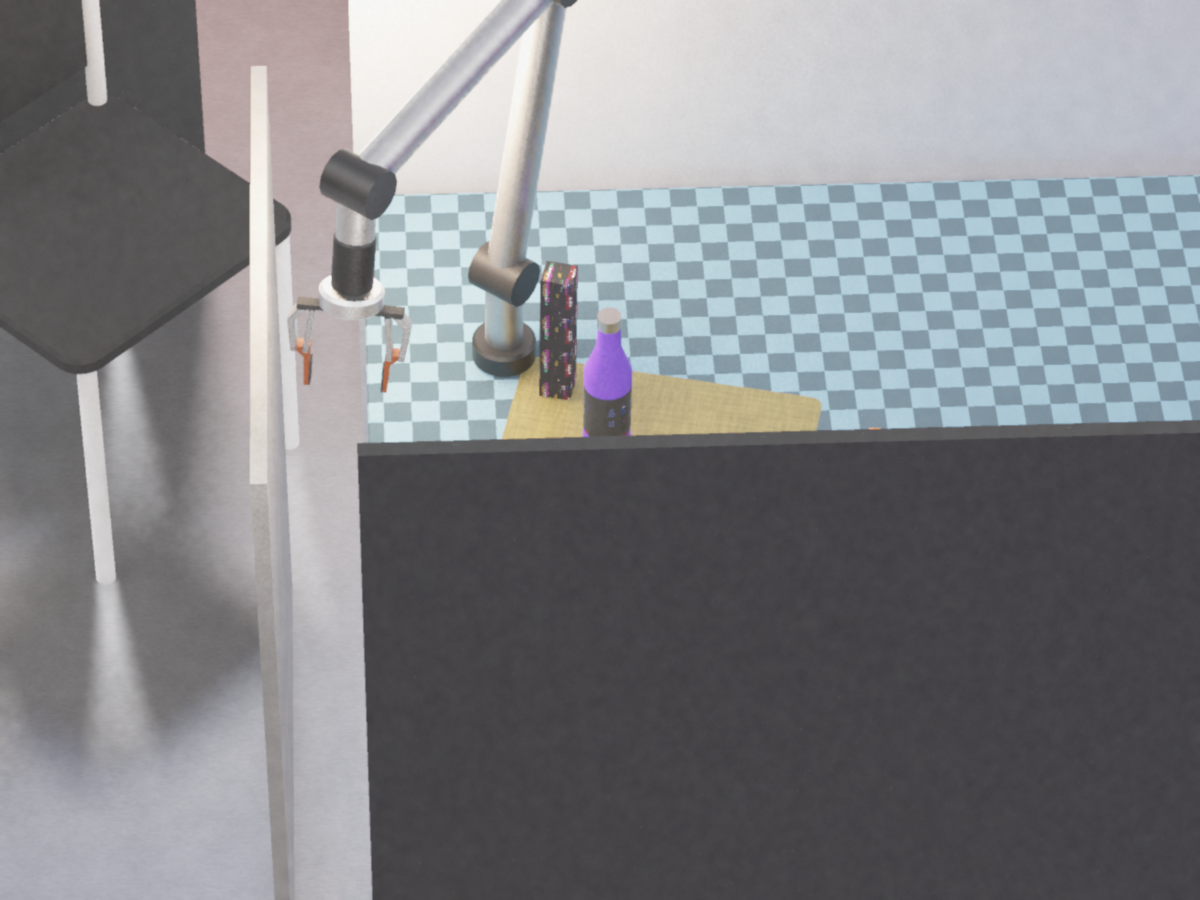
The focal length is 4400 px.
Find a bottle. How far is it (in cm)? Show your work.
Location: (607, 381)
Opposite edges: (584, 372), (631, 372)
Size in pixels = 631 - 584 = 47 px
Real size ≈ 5.8 cm
Depth = focal length · real size / size in pixels = 4400 · 5.8 / 47 = 543.0 cm
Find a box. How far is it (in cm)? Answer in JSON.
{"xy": [558, 330], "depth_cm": 555.3}
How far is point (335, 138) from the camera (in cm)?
715.2
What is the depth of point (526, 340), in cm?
566.5
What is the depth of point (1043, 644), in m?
5.092
